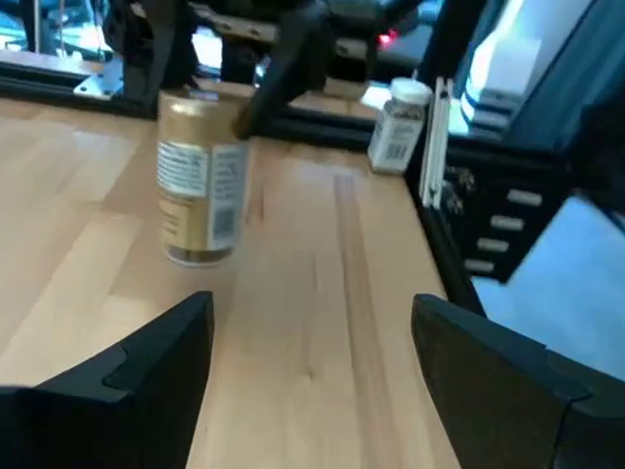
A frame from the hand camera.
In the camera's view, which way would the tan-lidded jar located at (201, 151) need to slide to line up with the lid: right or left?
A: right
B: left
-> A: right
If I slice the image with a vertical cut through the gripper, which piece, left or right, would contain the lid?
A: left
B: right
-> B: right
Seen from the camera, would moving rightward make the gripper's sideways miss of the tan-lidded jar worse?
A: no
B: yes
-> B: yes
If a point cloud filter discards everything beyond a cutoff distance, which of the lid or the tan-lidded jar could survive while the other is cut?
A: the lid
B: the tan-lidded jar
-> B: the tan-lidded jar
